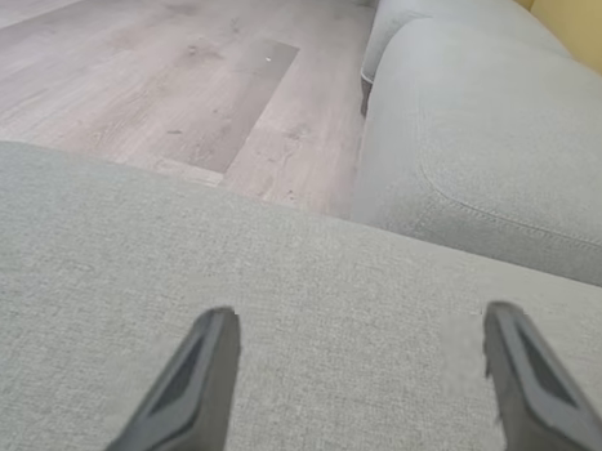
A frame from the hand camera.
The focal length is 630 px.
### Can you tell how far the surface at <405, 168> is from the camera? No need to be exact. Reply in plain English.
Depth: 75 centimeters.

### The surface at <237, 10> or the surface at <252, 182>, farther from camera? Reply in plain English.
It's the surface at <237, 10>.

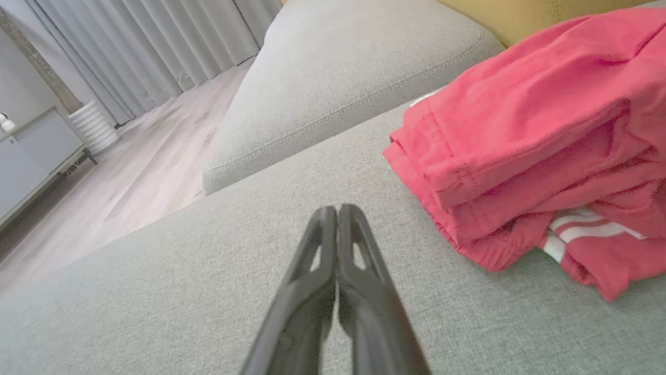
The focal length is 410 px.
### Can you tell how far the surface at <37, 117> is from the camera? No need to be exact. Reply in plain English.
Depth: 263 centimeters.

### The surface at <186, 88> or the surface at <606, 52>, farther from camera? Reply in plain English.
It's the surface at <186, 88>.

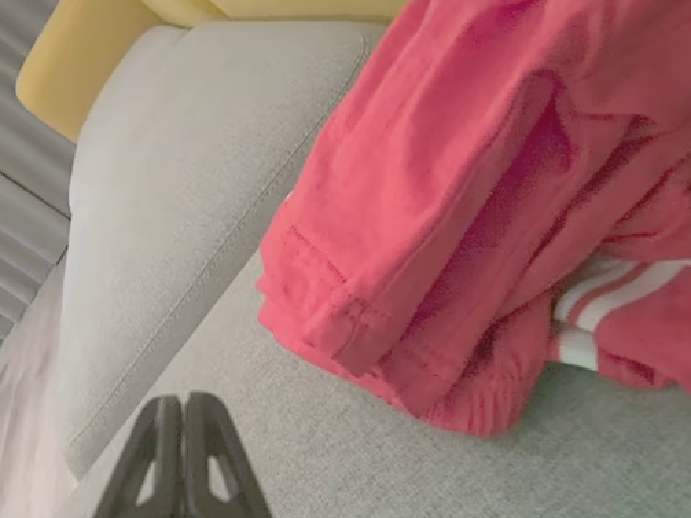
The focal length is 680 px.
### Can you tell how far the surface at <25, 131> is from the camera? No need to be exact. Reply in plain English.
Depth: 343 centimeters.

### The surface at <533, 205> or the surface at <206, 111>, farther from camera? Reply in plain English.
It's the surface at <206, 111>.

